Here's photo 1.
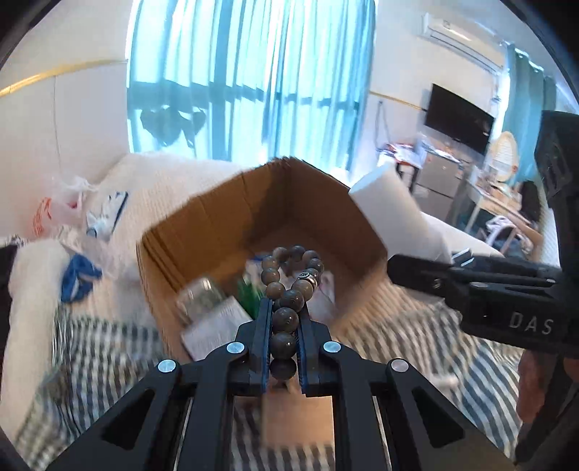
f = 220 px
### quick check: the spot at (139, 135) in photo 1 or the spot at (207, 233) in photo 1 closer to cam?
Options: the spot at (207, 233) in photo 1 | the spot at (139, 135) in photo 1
the spot at (207, 233) in photo 1

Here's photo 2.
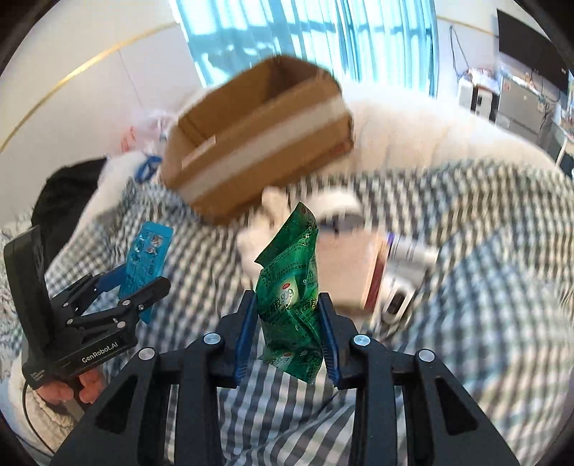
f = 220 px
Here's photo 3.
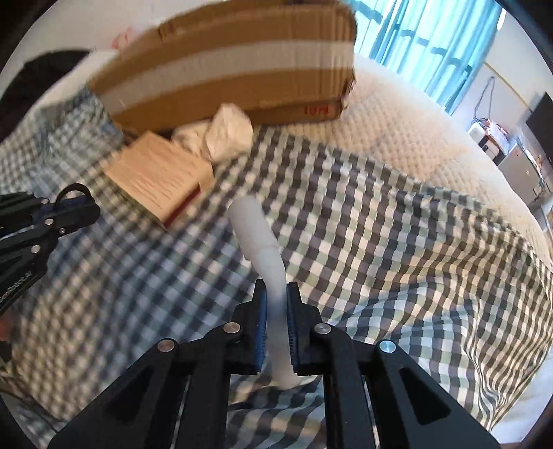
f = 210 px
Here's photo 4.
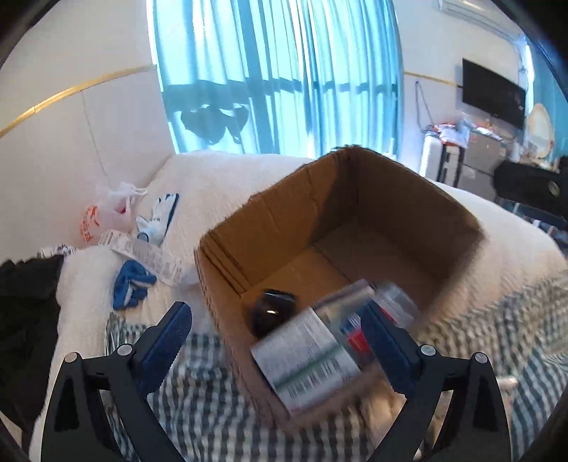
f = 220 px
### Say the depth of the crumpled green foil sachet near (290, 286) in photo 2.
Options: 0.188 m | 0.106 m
0.106 m

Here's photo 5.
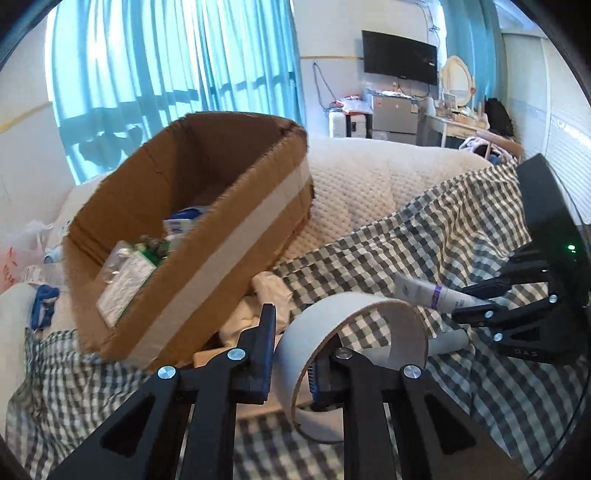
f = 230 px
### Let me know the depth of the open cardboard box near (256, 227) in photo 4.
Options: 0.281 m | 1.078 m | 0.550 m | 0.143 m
0.281 m

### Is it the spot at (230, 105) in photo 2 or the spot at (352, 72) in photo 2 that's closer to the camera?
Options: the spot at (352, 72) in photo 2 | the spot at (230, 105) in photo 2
the spot at (230, 105) in photo 2

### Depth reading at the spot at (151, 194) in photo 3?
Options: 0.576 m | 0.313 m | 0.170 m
0.170 m

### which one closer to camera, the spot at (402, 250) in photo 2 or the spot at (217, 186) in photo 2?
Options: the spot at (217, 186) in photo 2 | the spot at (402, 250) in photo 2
the spot at (402, 250) in photo 2

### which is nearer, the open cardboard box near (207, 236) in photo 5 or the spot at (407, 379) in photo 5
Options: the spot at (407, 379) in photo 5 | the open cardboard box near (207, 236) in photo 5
the spot at (407, 379) in photo 5

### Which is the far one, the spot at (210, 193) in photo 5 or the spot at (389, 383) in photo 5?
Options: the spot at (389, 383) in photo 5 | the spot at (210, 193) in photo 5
the spot at (210, 193) in photo 5

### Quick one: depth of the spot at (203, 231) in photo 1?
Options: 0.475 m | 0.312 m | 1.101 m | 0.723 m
0.312 m

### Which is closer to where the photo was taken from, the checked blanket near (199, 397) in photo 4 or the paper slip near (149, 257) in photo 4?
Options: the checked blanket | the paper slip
the checked blanket

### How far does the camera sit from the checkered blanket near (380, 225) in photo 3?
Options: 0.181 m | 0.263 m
0.181 m

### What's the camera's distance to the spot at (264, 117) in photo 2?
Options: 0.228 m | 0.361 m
0.228 m

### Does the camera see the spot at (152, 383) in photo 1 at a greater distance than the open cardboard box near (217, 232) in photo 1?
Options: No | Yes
No

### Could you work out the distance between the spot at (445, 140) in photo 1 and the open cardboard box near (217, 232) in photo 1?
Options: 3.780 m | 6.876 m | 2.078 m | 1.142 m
2.078 m

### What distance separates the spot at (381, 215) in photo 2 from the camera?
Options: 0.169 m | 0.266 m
0.266 m

